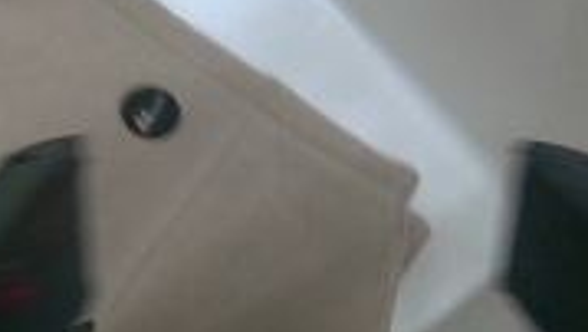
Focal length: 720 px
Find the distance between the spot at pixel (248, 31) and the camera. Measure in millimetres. 216 mm or so.
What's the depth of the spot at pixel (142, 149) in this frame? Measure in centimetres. Estimated at 16.9 cm.
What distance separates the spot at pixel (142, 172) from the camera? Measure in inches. About 6.6 in from the camera.
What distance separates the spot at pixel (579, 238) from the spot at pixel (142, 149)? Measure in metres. About 0.111 m.
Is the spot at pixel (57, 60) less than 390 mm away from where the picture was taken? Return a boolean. True
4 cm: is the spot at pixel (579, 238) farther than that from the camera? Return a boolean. True
